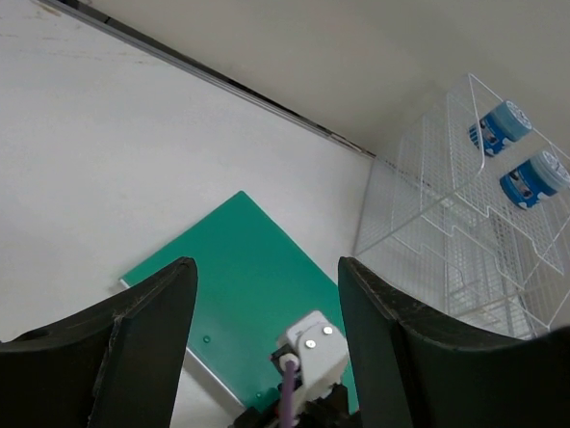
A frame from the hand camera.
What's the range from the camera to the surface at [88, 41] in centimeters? Approx. 58.2 centimetres.
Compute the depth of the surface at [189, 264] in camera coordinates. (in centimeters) Approx. 13.6 centimetres.
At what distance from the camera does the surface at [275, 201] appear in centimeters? Approx. 60.8 centimetres.
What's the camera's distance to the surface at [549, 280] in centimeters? Approx. 86.5 centimetres.
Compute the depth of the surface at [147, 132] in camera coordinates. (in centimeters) Approx. 55.0 centimetres.
